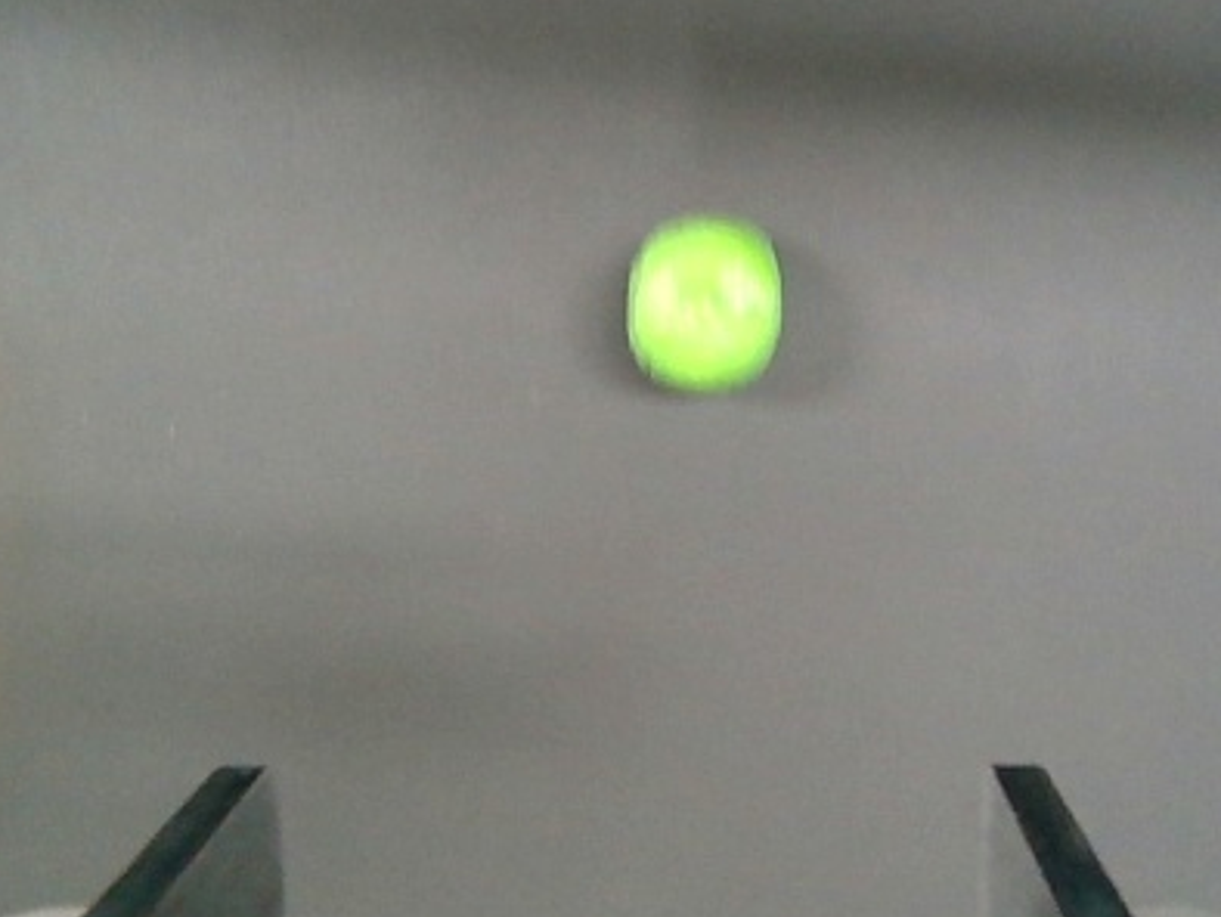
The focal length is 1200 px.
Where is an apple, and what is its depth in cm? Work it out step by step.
Location: (705, 305)
Opposite edges: (703, 215), (703, 394)
Apparent size = 394 - 215 = 179 px
True size ~ 7.5 cm
Distance from the camera = focal length * true size / apparent size = 1200 * 7.5 / 179 = 50.3 cm
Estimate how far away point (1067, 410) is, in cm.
56.2
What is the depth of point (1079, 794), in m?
0.578
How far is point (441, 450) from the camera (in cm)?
57.1
